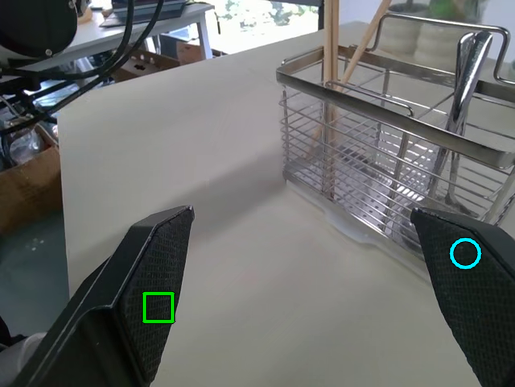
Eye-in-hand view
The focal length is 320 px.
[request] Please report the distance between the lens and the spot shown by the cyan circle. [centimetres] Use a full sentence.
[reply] The camera is separated from the spot shown by the cyan circle by 7.5 cm.
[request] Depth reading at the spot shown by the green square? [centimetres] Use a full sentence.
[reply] From the viewpoint of this photo, the spot shown by the green square is 7.2 cm away.
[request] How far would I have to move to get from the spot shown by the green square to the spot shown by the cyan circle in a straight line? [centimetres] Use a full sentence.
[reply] The spot shown by the green square and the spot shown by the cyan circle are 7.3 cm apart.
